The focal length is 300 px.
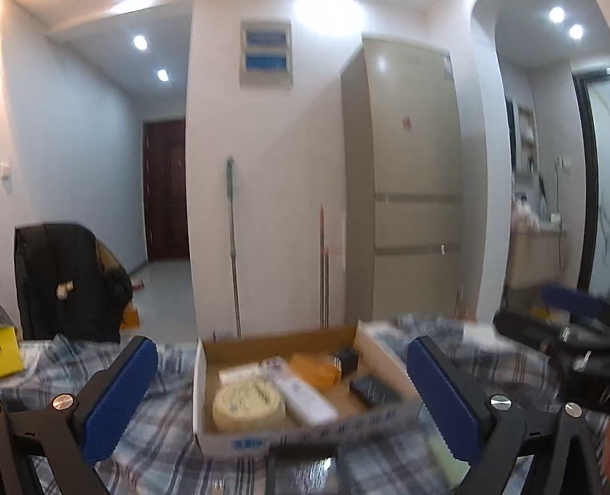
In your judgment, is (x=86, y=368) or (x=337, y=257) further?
(x=337, y=257)

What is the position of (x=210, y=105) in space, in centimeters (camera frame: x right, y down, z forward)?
(-54.8, -84.4, 157.1)

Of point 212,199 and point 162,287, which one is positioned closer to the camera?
point 212,199

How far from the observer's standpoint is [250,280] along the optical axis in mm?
1765

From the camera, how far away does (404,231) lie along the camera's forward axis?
4.505ft

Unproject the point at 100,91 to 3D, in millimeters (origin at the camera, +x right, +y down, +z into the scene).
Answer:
(-2175, -1716, 2358)

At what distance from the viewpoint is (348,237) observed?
1.782 metres

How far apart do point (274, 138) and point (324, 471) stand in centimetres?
169.0

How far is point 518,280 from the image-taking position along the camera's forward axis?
1.668m

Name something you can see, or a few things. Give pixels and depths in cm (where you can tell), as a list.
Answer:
- open cardboard box [234,446]: 22.6 cm
- yellow carton [2,355]
- flat black case [307,470]: 22.1 cm
- round cream tin [249,404]: 25.5 cm

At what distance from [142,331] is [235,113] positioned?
1.670m

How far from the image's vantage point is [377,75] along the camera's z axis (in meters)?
1.222

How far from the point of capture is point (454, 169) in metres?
1.359

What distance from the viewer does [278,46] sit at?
1.566 m

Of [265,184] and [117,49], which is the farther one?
[117,49]

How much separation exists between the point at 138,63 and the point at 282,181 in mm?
2326

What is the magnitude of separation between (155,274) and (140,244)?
0.678 meters

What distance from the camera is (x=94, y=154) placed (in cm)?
244.1
